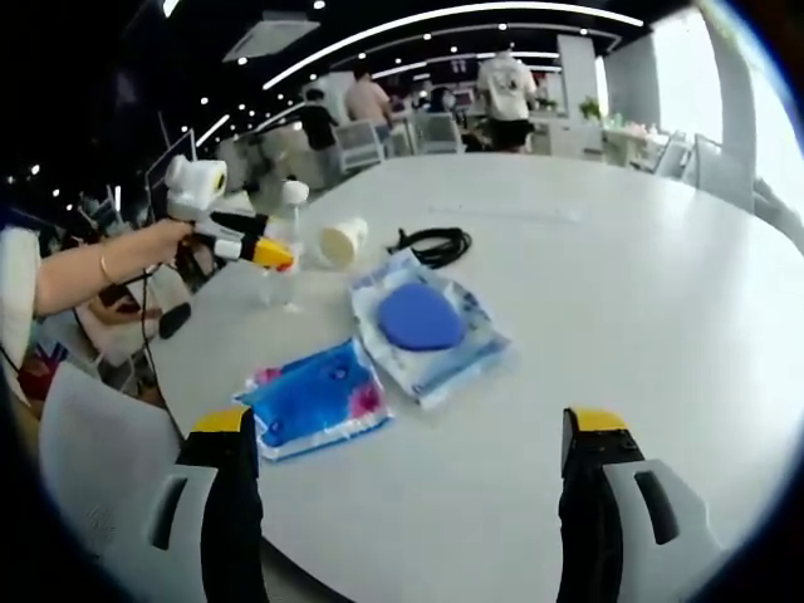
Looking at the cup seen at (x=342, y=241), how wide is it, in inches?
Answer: About 3.1 in.
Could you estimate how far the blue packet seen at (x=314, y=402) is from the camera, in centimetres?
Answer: About 22.0 cm.
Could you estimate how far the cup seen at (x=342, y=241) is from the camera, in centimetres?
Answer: About 38.3 cm.
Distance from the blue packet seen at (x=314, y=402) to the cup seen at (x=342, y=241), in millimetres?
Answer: About 242 mm.
